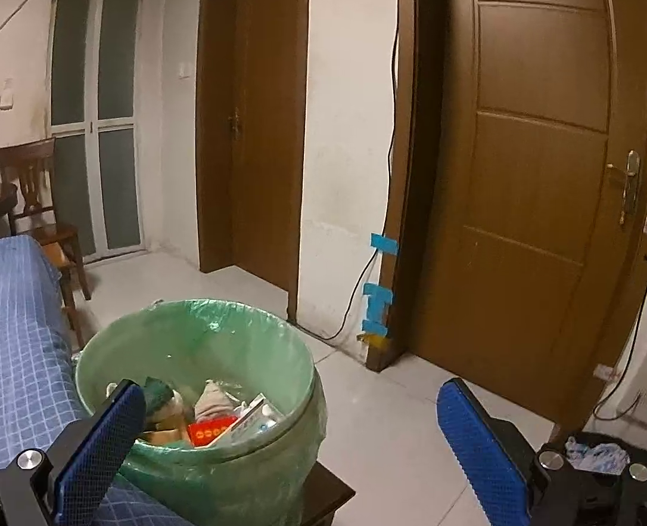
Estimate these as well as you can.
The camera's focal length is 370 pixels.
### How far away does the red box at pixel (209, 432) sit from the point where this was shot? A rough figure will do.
About 34 centimetres from the camera.

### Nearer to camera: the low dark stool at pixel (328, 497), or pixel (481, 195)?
The low dark stool at pixel (328, 497) is in front.

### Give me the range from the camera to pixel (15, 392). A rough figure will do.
The camera is 20 centimetres from pixel (15, 392).

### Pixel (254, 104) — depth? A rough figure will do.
About 198 centimetres from the camera.

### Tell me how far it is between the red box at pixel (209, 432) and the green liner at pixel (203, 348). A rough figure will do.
Somewhere around 12 centimetres.

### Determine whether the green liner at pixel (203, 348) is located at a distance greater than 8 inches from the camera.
Yes

